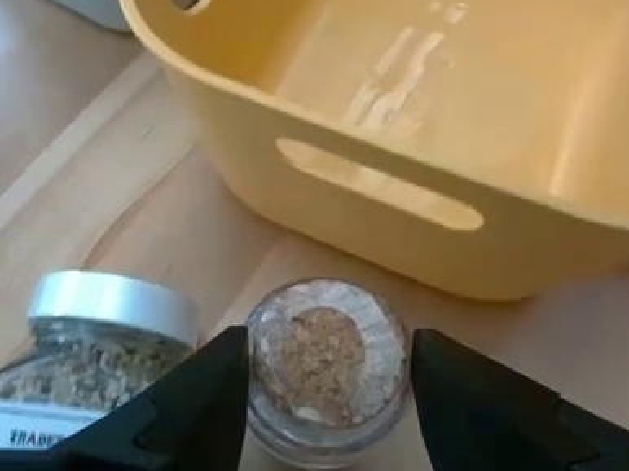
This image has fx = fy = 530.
For it to be horizontally centred in the picture, the silver-capped jar near (92,364) would have to travel to the right.
Carrying the silver-capped jar near (92,364) to the tiny tan-topped pot near (328,370) means a horizontal move to the right in the frame.
